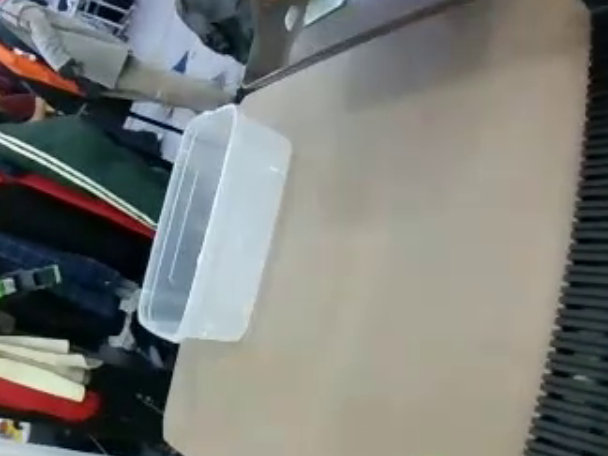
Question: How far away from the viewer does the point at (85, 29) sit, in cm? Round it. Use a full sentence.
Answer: The estimated depth of the point at (85, 29) from the camera is 325 centimetres.

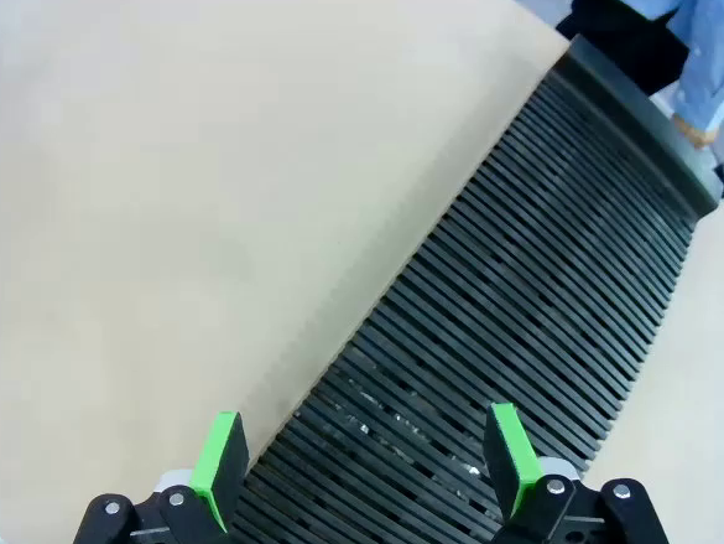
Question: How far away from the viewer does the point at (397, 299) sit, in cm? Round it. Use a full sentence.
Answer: The estimated depth of the point at (397, 299) from the camera is 25 centimetres.

